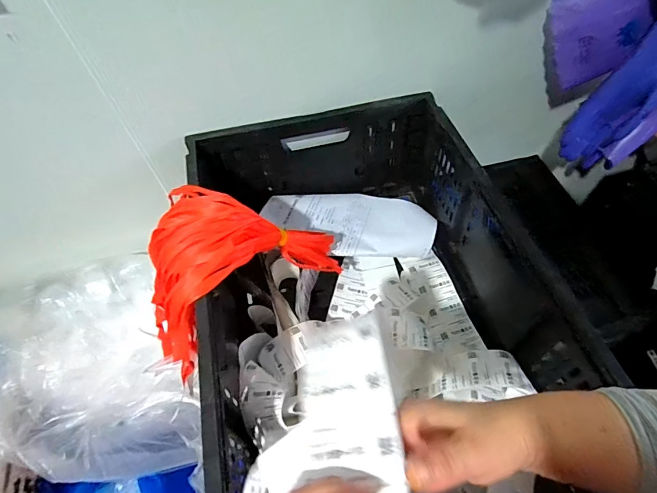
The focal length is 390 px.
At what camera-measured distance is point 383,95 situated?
63.1cm

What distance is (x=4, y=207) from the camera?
51.64 inches

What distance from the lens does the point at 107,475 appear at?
61.8 centimetres

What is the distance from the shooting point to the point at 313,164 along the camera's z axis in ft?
2.273

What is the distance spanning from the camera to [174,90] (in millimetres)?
550

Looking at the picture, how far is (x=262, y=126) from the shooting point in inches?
24.73

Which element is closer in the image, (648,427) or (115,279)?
(648,427)

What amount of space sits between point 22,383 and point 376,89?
2.469ft

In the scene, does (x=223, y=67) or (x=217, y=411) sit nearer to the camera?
(x=217, y=411)

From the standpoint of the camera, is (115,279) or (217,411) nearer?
(217,411)

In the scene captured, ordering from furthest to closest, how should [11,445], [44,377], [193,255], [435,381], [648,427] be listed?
[44,377] → [11,445] → [435,381] → [193,255] → [648,427]

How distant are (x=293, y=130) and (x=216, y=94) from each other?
131mm

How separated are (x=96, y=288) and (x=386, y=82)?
0.634m

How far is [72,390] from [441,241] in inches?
27.95

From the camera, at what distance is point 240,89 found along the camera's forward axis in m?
0.588

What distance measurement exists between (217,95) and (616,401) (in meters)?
0.586

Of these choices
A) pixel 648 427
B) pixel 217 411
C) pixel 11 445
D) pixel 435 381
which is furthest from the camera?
pixel 11 445

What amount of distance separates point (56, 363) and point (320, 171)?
0.569m

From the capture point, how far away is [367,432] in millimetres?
258

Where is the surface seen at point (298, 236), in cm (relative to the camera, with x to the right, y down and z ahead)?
(-4.4, -1.6, 58.3)

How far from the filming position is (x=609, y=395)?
28.3cm

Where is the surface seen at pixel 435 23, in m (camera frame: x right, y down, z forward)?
(0.158, -0.327, 0.562)

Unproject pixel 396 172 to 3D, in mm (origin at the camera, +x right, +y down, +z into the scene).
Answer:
(126, -138, 713)
